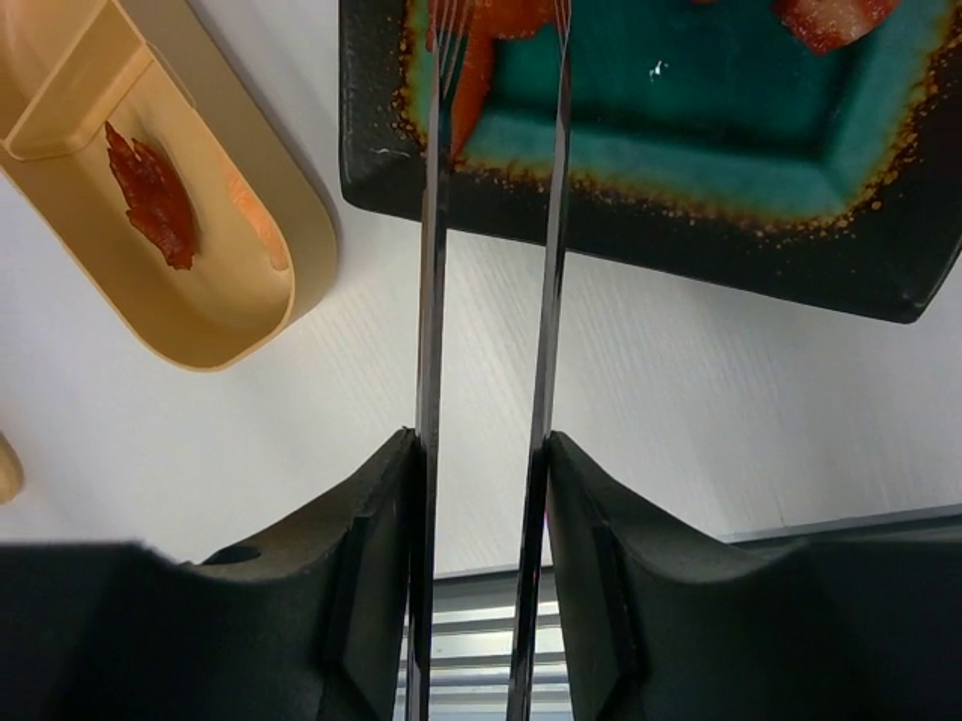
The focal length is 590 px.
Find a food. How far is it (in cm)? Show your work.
Pixel: (158, 203)
Endpoints: (134, 139), (179, 268)
Size in pixels = sqrt((179 - 134)**2 + (268 - 139)**2) = 137 px
Physical size ~ 5.7 cm
Depth = focal length * physical size / size in pixels = 590 * 5.7 / 137 = 24.5 cm
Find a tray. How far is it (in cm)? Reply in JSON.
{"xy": [136, 66], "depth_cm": 24.5}
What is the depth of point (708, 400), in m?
0.247
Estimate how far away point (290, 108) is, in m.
0.242
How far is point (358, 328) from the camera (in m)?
0.281
